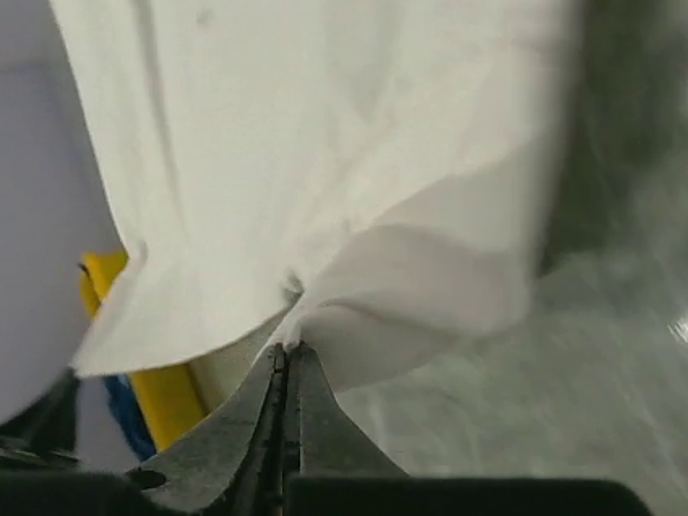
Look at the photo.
Estimate the distance between the camera and the spot at [141, 47].
A) 21.9 cm
B) 84.8 cm
C) 43.1 cm
C) 43.1 cm
Could you tell me how far apart the spot at [440, 289] and the spot at [141, 47] really are?
A) 33.5 cm
B) 19.8 cm
A) 33.5 cm
Can you see whether the spot at [589, 23] or the spot at [557, 375] is farther from the camera?
A) the spot at [557, 375]
B) the spot at [589, 23]
A) the spot at [557, 375]
Need depth of the spot at [440, 289] from the camera.
A) 10.4 cm
B) 18.1 cm
C) 55.2 cm
D) 31.6 cm
B) 18.1 cm
Estimate the camera's range to the spot at [623, 159].
A) 7.0 cm
B) 15.2 cm
C) 71.1 cm
D) 32.9 cm
B) 15.2 cm
Q: distance between the spot at [417, 62] and the spot at [623, 159]?
A) 7.4 cm
B) 3.5 cm
A) 7.4 cm
Say how far the spot at [557, 375] is from the spot at [239, 20].
A) 21.5 cm
B) 43.9 cm
C) 30.7 cm
D) 62.6 cm
A) 21.5 cm
